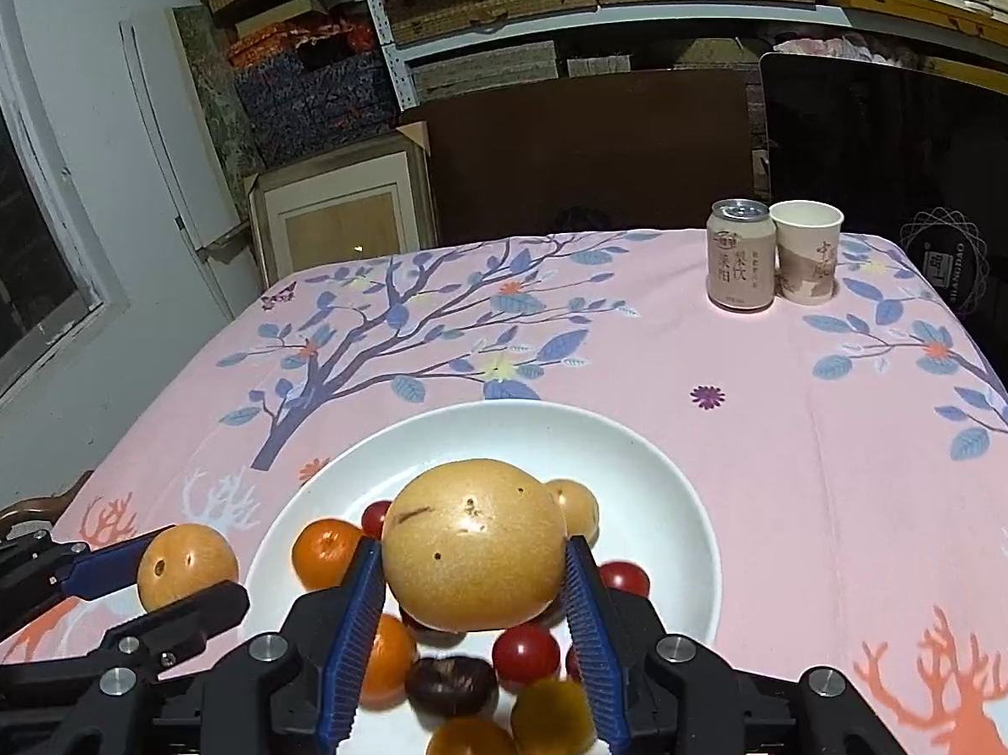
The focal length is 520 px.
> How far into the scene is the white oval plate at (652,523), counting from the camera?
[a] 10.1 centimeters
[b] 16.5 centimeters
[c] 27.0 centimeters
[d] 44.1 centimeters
c
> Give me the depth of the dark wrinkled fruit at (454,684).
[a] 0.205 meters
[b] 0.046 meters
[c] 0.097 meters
a
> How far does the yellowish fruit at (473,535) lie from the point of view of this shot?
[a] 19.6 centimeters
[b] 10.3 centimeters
b
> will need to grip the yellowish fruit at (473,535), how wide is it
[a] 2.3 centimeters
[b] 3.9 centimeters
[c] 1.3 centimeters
b
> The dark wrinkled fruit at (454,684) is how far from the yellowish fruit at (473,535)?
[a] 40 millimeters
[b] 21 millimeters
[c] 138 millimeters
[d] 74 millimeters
c
